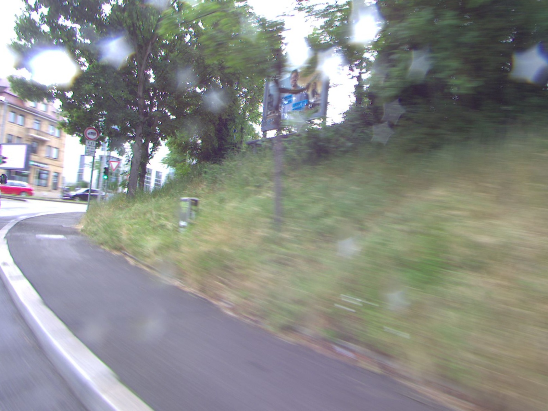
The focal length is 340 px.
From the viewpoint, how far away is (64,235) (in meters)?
9.43

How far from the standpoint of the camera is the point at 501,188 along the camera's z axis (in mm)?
5412

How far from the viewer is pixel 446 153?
6655 mm

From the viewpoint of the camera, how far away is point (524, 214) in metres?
4.65

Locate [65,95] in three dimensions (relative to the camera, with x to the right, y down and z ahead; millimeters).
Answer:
(-8807, -4455, 14686)

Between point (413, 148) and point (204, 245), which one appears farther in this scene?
point (413, 148)

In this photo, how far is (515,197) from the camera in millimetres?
5149

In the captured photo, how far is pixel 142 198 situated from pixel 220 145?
29.5 ft

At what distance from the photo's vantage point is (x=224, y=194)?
9.90 meters

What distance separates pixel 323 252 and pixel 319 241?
0.58m

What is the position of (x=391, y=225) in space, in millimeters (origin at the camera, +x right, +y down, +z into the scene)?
(1803, 294, 5112)

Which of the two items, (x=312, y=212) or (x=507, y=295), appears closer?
(x=507, y=295)

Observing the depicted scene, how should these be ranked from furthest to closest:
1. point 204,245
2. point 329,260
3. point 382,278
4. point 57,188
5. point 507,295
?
point 57,188 → point 204,245 → point 329,260 → point 382,278 → point 507,295

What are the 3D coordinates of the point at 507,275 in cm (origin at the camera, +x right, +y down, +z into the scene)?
(250, 72, 353)

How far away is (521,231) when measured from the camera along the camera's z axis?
4.16m

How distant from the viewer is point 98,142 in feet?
57.7

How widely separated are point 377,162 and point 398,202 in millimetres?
2178

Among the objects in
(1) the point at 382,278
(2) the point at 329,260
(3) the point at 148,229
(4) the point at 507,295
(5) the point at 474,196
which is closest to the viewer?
(4) the point at 507,295

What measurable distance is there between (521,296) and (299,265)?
2697mm

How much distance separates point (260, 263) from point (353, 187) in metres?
3.05

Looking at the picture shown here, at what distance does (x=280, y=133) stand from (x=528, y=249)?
4246 millimetres

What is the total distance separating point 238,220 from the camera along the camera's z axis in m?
6.84

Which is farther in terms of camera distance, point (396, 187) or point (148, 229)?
point (148, 229)
